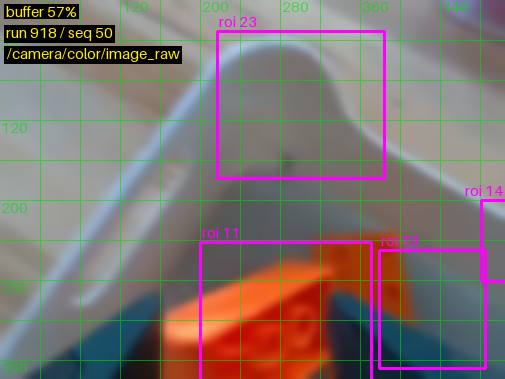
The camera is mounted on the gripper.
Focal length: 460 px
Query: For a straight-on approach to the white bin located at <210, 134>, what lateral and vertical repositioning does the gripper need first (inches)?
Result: 0.4 in to the left and 1.3 in up
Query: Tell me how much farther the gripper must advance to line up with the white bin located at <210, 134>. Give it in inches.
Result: Approx. 2.3 in
